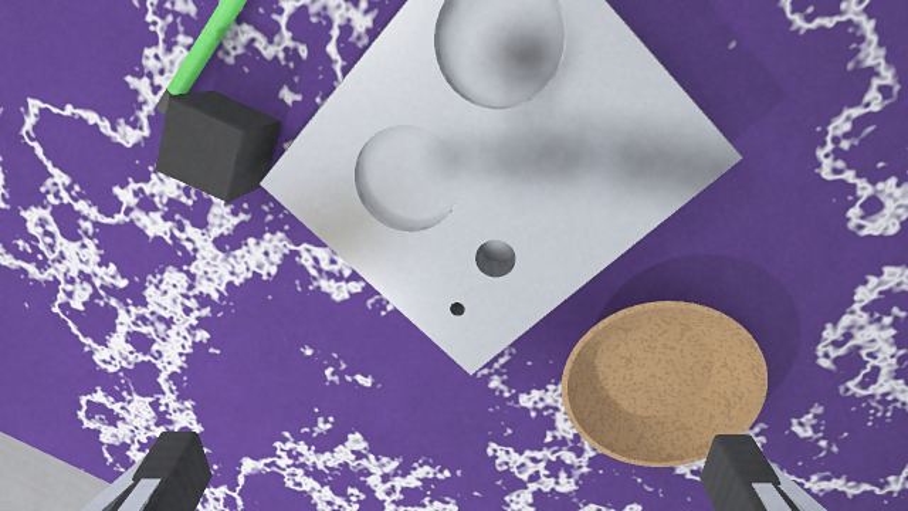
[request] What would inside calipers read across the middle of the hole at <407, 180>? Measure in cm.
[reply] Approximately 5 cm
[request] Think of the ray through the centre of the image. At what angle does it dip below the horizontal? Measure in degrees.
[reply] Approximately 68°
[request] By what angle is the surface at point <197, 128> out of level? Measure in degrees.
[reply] Approximately 0°
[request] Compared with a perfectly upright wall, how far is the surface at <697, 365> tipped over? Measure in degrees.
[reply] Approximately 90°
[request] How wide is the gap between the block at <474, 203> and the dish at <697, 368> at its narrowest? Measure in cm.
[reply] Approximately 2 cm
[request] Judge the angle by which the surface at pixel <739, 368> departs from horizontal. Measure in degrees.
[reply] Approximately 49°
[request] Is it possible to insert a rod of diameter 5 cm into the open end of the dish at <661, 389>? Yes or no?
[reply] Yes
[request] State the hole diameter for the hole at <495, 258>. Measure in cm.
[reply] Approximately 2 cm
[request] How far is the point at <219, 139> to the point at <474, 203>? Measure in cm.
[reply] Approximately 12 cm
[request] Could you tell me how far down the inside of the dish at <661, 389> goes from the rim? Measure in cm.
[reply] Approximately 2 cm
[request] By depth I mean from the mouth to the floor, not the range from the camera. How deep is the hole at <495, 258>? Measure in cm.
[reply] Approximately 2 cm
